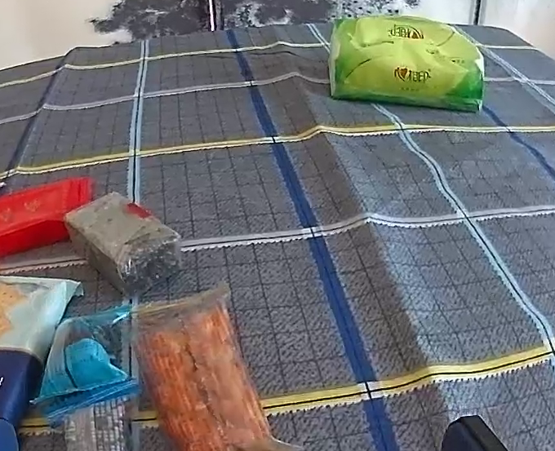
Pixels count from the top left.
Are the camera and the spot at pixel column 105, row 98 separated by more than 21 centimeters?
Yes.
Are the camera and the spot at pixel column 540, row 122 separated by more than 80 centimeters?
No.
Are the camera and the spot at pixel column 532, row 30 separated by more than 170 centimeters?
No.
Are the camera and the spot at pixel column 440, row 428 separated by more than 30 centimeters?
No.
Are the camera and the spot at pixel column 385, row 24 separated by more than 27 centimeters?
Yes.
